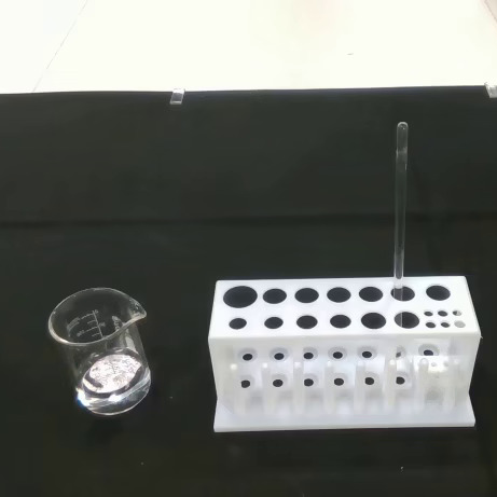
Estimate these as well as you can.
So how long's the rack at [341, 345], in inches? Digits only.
8.9
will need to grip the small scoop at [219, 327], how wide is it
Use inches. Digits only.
can't see any small scoop
